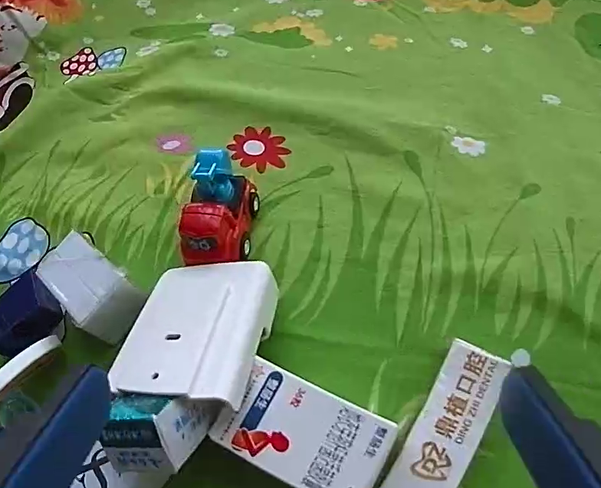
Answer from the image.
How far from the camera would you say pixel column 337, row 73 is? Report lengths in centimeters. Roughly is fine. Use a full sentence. Seen from the camera, pixel column 337, row 73 lies at a depth of 30 centimeters.
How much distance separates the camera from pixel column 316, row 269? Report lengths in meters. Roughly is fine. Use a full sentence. From the lens, pixel column 316, row 269 is about 0.24 meters away.
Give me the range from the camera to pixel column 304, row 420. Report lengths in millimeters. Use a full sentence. The depth of pixel column 304, row 420 is 174 millimeters.
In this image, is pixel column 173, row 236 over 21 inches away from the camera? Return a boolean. False
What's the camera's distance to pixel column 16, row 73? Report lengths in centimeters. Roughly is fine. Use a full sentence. The estimated depth of pixel column 16, row 73 from the camera is 33 centimeters.
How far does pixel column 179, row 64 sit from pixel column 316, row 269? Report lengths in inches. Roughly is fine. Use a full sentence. Taking depth into account, pixel column 316, row 269 and pixel column 179, row 64 are 8 inches apart.
